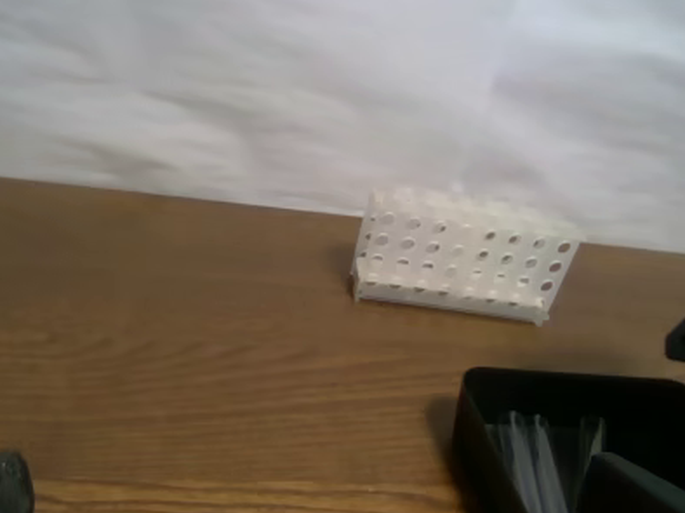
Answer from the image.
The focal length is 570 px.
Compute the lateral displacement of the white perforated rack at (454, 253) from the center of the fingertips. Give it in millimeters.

right by 109

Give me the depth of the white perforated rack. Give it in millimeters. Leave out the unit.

490

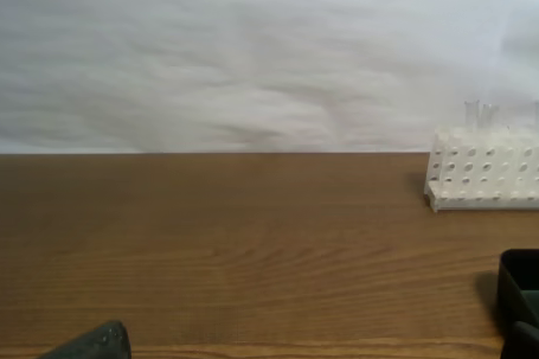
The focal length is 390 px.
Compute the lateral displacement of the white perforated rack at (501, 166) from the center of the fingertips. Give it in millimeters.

right by 202

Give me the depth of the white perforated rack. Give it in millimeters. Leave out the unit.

458

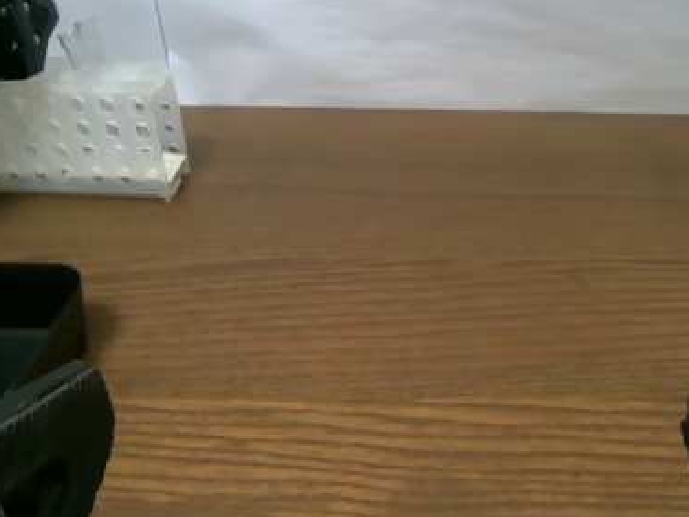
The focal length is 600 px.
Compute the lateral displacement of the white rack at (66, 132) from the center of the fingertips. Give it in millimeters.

left by 251

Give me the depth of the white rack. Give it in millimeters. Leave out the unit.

443

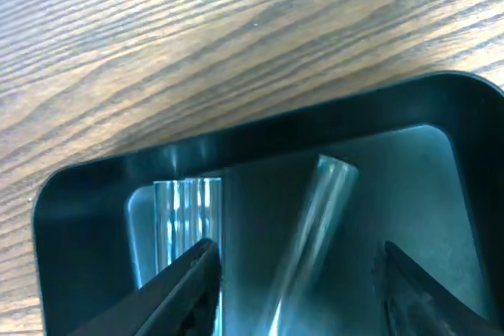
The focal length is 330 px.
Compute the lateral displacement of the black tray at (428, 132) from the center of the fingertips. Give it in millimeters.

right by 56

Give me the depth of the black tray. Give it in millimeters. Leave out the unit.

140

